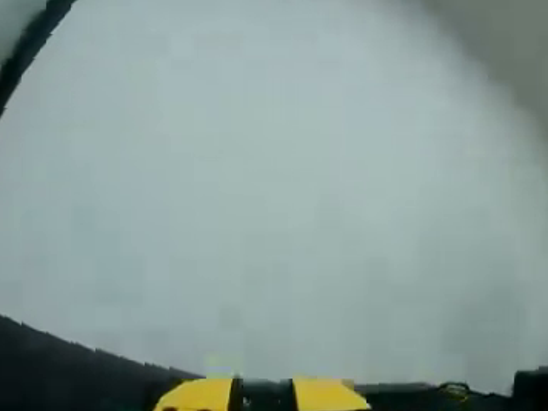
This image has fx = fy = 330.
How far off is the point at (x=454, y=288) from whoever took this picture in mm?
889 mm
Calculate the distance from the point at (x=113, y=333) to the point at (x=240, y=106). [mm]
575 mm
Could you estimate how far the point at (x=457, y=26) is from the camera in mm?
1258 mm
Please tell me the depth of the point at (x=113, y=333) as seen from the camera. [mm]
545 mm
